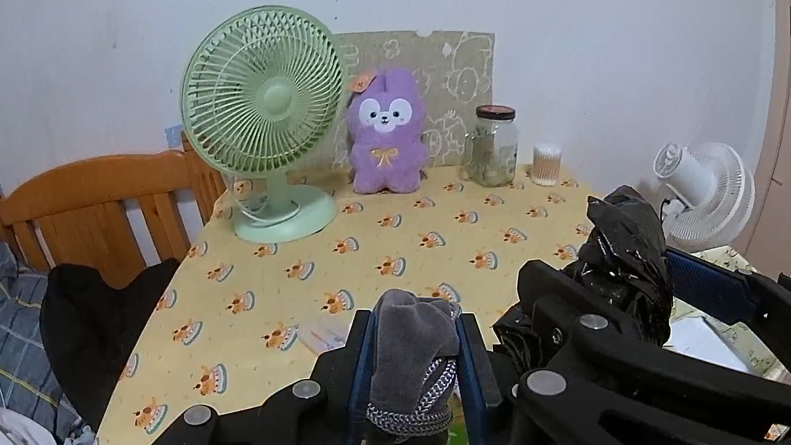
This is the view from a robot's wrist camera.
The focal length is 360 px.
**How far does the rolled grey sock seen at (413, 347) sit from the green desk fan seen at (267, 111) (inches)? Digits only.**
14.2

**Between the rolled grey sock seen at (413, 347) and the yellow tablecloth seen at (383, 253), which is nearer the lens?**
rolled grey sock

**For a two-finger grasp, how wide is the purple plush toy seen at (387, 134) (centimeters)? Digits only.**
12.6

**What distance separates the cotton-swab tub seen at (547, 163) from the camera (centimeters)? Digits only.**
64.2

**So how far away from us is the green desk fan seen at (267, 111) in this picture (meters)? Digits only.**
0.375

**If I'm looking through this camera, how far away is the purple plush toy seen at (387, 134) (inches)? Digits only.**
23.5

